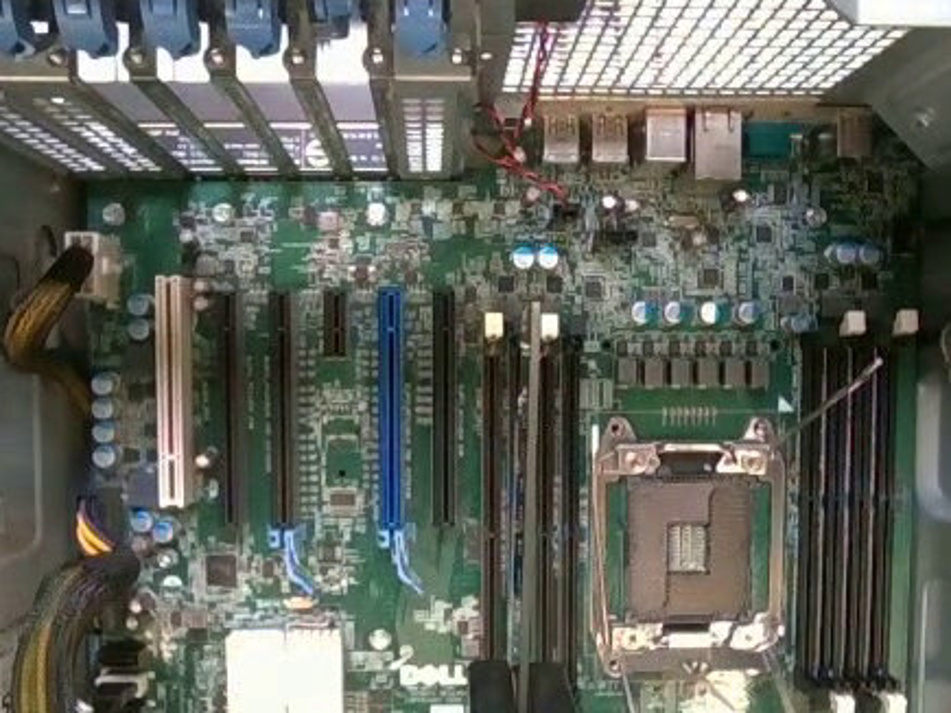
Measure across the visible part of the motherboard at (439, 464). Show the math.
True size ≈ 32.0 cm
Edges: (93, 469), (911, 459)
Apparent size = √((911 - 93)² + (469 - 459)²) = 818 px
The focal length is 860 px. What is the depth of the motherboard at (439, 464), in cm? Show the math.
Depth = focal length · true size / apparent size = 860 · 32.0 / 818 = 33.6 cm
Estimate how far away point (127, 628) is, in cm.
33.4
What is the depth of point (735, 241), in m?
0.333
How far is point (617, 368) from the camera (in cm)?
33.1
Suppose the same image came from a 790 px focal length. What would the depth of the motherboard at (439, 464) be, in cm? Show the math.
Depth = focal length · true size / apparent size = 790 · 32.0 / 818 = 30.9 cm
